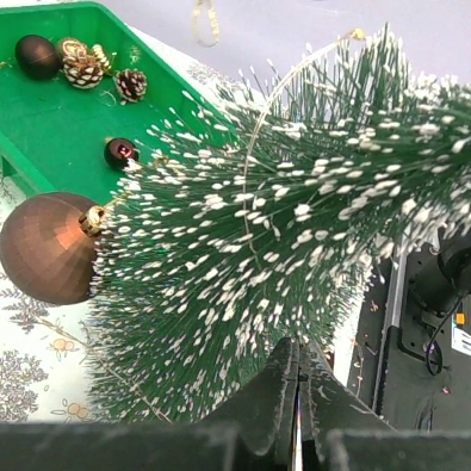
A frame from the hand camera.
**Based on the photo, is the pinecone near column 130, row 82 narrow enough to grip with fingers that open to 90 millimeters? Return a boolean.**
true

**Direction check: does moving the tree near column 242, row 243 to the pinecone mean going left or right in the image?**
left

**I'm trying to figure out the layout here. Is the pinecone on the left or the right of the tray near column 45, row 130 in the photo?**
right

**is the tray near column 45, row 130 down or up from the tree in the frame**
up

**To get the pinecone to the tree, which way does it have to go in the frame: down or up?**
down

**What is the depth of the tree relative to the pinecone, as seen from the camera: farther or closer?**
closer

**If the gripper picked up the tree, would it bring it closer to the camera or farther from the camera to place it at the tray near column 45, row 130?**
farther

